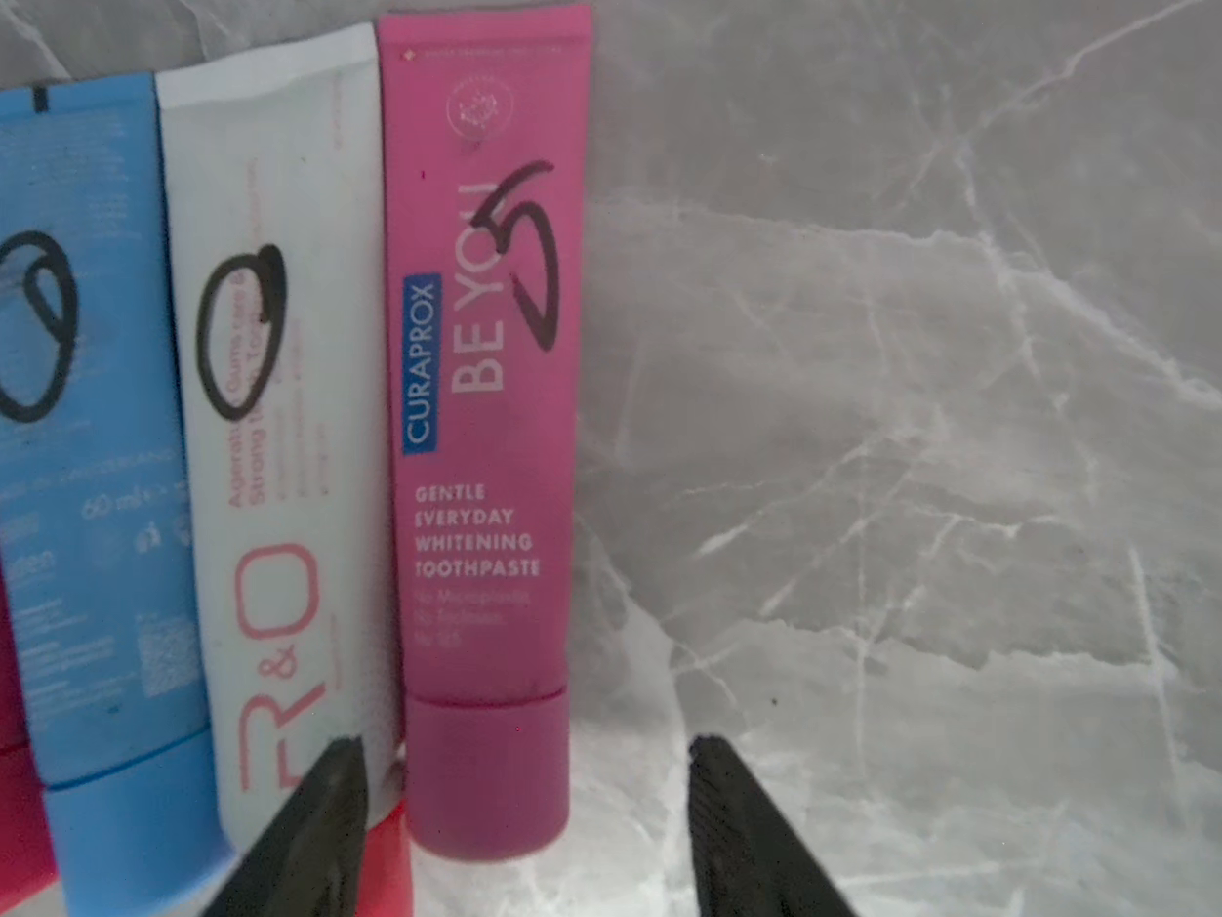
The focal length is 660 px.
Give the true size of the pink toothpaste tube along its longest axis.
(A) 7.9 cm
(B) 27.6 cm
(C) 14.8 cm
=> C
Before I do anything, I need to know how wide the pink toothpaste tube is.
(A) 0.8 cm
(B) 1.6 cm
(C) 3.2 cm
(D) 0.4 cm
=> C
